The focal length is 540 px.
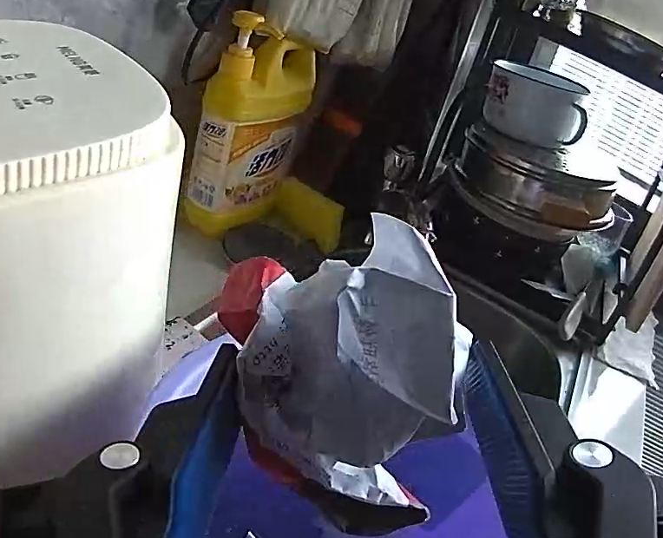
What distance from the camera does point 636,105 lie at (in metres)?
0.693

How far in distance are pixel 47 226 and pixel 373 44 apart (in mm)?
536

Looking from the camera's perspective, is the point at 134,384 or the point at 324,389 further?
the point at 134,384

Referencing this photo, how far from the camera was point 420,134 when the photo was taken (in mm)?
679

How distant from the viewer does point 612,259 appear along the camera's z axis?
0.702 metres

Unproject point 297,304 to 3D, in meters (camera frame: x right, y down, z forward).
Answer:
(-0.007, 0.007, 0.112)

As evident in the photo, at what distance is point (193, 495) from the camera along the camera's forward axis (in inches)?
3.23

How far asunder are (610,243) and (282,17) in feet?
1.848

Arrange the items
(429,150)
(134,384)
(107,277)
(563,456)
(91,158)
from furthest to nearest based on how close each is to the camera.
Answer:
(429,150), (134,384), (107,277), (91,158), (563,456)

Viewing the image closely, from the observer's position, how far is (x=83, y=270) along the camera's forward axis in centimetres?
18.2

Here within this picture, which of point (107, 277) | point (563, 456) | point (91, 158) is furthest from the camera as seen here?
point (107, 277)

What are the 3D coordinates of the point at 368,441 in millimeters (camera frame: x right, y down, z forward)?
(7, 36, 107)

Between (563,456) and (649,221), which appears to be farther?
(649,221)

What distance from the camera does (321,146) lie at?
704 mm

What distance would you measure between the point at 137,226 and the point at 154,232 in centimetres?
1.6

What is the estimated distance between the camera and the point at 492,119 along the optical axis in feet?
2.176

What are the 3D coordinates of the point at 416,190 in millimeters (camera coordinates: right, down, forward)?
(106, -98, 657)

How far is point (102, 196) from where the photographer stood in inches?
6.82

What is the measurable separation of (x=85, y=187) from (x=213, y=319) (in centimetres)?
32.7

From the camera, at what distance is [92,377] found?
215mm

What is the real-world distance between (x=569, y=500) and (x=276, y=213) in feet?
1.916

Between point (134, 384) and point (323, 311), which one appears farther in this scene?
point (134, 384)

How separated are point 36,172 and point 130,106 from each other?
6.2 cm
